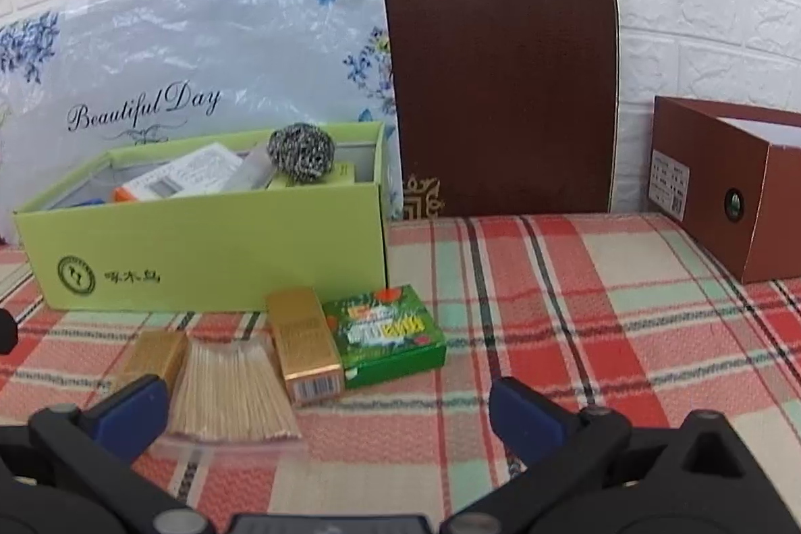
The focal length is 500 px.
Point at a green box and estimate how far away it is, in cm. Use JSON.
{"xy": [225, 250], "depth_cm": 32.4}
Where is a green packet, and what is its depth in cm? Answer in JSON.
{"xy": [387, 336], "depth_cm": 28.5}
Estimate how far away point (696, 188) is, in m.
0.345
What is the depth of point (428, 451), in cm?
22.9
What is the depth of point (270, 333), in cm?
32.3
